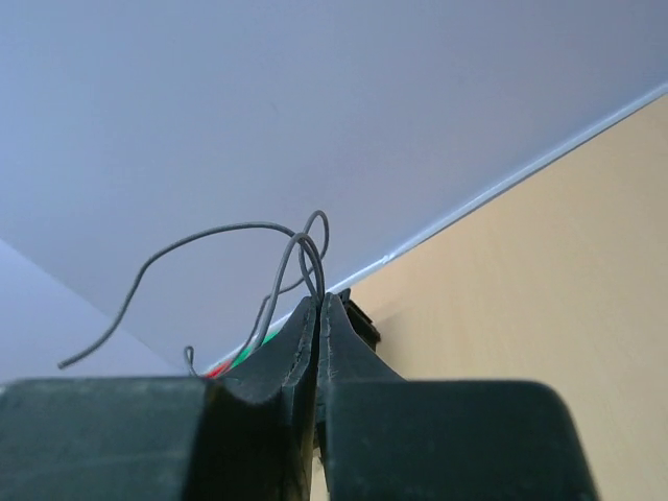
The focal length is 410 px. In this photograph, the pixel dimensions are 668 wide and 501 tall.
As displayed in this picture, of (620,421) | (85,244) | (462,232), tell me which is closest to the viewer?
(620,421)

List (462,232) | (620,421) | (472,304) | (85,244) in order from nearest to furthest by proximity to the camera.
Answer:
1. (620,421)
2. (472,304)
3. (462,232)
4. (85,244)

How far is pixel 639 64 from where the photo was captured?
0.54m

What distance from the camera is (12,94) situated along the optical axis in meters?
0.69

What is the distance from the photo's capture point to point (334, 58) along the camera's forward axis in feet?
1.96

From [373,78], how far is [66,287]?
2.600 feet

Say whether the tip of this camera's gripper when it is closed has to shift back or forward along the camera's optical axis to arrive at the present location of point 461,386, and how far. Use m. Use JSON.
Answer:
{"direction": "back", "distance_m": 0.116}

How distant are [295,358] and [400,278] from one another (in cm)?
57.3

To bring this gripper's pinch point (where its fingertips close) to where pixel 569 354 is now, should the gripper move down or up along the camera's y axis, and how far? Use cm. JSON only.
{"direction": "down", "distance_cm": 6.7}

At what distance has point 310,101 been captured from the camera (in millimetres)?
636

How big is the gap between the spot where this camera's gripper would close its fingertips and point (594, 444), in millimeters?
257

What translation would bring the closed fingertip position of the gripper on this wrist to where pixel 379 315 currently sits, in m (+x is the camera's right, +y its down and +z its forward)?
(0.069, 0.073, 0.461)

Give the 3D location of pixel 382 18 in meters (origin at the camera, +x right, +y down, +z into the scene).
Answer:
(0.063, -0.321, 0.559)

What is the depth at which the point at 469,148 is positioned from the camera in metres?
0.64

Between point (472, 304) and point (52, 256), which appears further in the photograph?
point (52, 256)

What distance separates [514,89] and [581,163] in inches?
5.56

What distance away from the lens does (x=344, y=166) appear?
2.256 feet

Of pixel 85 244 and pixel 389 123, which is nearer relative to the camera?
pixel 389 123

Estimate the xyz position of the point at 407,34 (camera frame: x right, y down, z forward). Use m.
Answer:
(0.099, -0.302, 0.565)

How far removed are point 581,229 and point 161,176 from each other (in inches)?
26.43

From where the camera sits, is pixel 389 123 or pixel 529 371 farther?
pixel 389 123

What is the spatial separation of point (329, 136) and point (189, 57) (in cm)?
24.3

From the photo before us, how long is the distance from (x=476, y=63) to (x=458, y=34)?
4.6 cm

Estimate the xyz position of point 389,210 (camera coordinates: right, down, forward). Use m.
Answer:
(0.094, -0.075, 0.720)

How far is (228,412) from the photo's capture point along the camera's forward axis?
0.04 meters

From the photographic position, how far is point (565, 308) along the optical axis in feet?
1.27

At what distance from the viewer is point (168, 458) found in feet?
0.10
